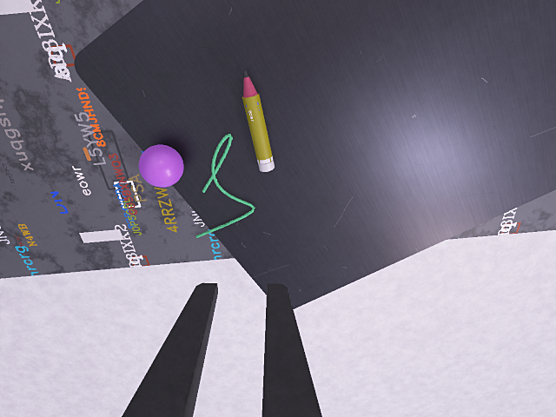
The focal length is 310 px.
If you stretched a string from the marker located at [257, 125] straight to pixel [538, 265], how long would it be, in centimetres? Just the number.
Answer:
199.9
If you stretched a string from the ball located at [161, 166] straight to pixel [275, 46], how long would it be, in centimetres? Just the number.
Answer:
14.4
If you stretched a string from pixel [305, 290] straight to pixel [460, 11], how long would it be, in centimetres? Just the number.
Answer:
32.8
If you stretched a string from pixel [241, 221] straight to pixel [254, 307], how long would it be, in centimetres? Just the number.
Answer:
148.3
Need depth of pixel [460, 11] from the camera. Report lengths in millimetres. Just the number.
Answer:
260
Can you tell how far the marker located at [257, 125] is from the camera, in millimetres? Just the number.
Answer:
284
